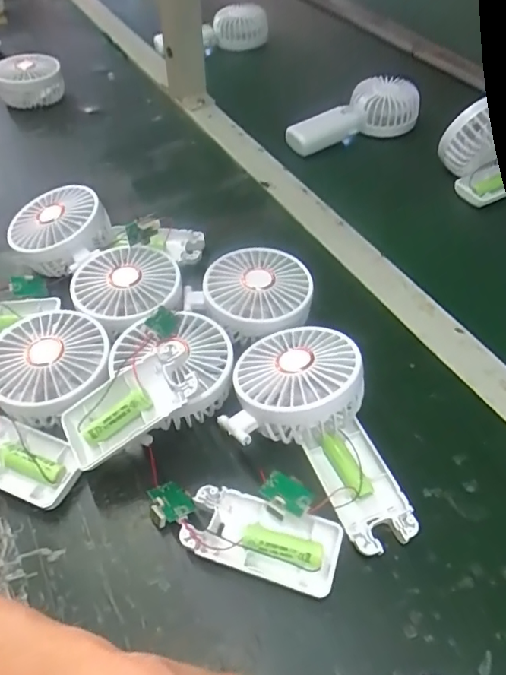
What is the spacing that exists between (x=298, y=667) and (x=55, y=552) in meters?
0.159

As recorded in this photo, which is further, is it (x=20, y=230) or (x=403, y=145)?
(x=403, y=145)

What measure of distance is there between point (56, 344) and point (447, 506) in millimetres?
291

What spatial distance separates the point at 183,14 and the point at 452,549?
2.050 feet

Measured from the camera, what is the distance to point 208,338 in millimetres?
381

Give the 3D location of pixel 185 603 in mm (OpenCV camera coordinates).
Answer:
(-39, 155, 305)

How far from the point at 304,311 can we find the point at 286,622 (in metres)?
0.215

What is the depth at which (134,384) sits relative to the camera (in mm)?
340

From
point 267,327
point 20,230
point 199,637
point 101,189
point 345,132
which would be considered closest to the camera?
point 199,637

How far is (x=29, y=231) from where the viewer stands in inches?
18.30

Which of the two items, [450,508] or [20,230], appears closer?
[450,508]

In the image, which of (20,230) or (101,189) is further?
(101,189)

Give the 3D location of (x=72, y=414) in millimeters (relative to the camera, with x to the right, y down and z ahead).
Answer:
(-118, 50, 342)

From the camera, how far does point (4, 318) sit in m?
0.437

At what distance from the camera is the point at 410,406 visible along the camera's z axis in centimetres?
39.5

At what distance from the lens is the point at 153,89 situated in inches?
29.12

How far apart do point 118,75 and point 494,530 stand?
29.85 inches

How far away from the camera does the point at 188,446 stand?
14.60 inches

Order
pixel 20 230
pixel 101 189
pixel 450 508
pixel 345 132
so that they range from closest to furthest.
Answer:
pixel 450 508 < pixel 20 230 < pixel 101 189 < pixel 345 132

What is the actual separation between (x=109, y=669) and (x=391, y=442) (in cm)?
22.7

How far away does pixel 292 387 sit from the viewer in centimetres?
34.2

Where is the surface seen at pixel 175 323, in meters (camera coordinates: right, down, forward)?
(-0.057, -0.010, 0.383)

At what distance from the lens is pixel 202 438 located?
1.237 ft
